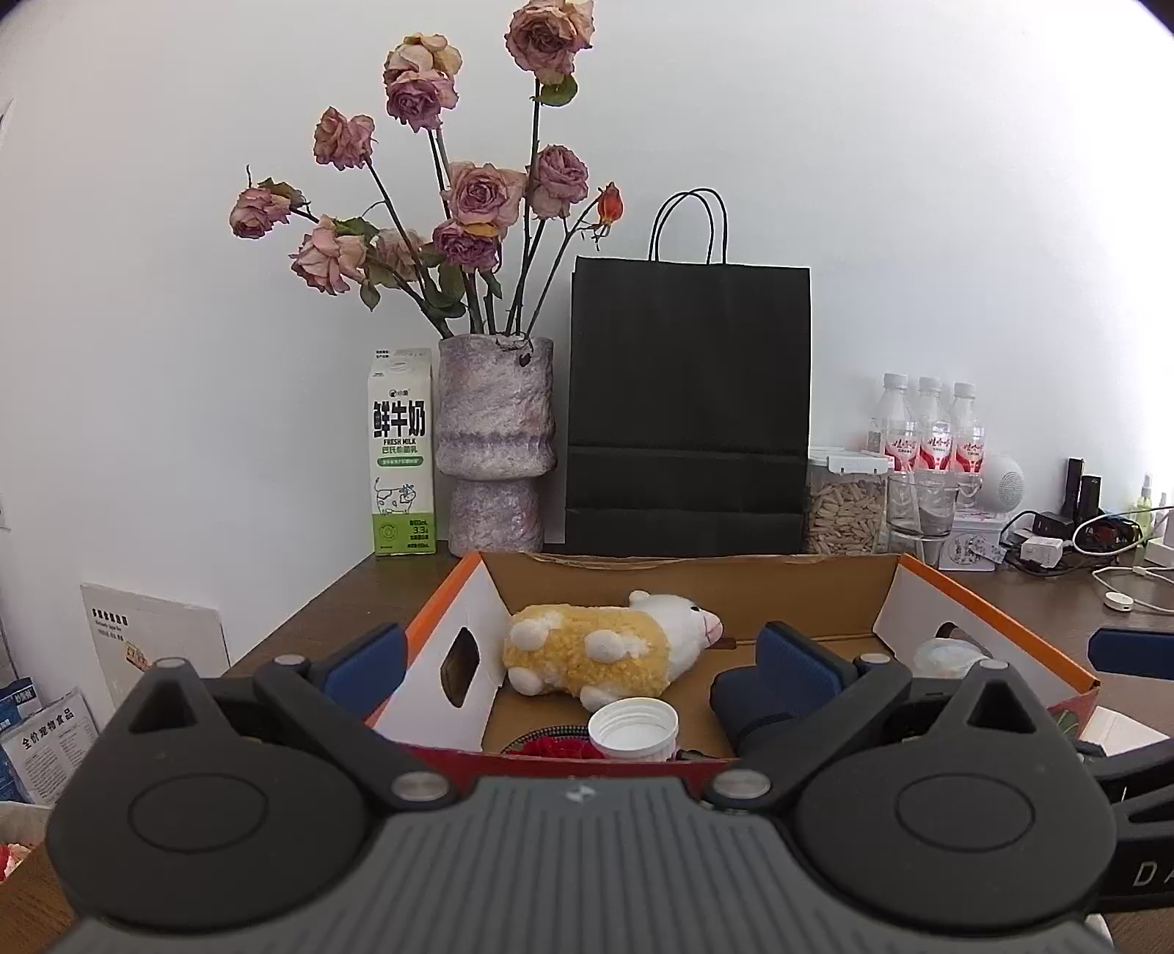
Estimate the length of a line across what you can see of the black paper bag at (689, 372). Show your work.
Physical size ≈ 24.9 cm
Opposite edges: (570, 370), (810, 376)
Size in pixels = sqrt((810 - 570)^2 + (376 - 370)^2) = 240 px
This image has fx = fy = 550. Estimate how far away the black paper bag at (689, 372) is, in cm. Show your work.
Depth = focal length * physical size / size in pixels = 550 * 24.9 / 240 = 57.1 cm
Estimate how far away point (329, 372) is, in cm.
66.7
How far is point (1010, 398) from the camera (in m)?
0.63
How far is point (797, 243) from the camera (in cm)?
61.6
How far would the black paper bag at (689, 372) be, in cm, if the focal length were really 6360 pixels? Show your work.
Depth = focal length * physical size / size in pixels = 6360 * 24.9 / 240 = 659.9 cm
